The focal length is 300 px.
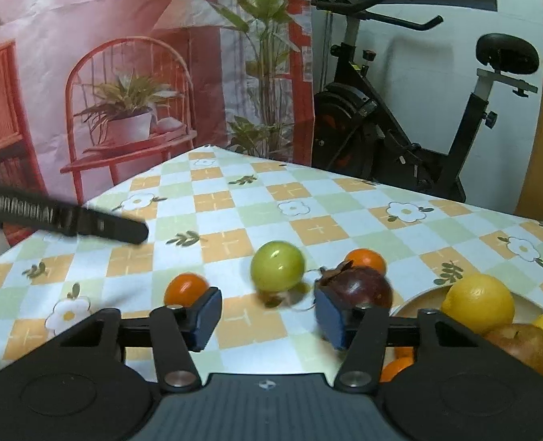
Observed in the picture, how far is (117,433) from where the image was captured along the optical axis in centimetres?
3.7

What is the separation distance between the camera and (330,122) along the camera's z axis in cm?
123.2

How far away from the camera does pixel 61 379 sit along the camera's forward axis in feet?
0.149

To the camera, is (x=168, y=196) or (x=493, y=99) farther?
(x=493, y=99)

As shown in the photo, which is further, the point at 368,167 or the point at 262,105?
the point at 368,167

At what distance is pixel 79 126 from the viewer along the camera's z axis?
721 millimetres

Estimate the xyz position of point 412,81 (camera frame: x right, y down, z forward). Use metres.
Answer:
(0.626, -0.618, 1.120)

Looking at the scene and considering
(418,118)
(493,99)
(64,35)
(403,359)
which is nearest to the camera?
(403,359)

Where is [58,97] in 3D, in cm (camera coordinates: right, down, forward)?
(-60.8, -35.4, 64.3)

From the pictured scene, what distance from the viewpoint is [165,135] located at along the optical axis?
35.32 inches

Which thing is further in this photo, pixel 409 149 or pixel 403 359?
pixel 409 149

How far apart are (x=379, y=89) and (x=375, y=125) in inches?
13.72

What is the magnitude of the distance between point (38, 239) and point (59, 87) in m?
0.560

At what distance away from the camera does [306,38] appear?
3.303 ft

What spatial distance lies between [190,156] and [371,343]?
23.11 inches

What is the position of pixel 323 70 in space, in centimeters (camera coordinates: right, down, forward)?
(26.0, -74.5, 134.3)

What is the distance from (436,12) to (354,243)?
3.921ft

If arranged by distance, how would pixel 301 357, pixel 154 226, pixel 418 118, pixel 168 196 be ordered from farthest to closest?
pixel 418 118 > pixel 168 196 > pixel 154 226 > pixel 301 357

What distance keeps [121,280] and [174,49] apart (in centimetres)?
79.2

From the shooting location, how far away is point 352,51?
103.4 centimetres

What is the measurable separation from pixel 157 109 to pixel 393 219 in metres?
0.782

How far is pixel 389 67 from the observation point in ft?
3.913

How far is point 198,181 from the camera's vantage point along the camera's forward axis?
489mm
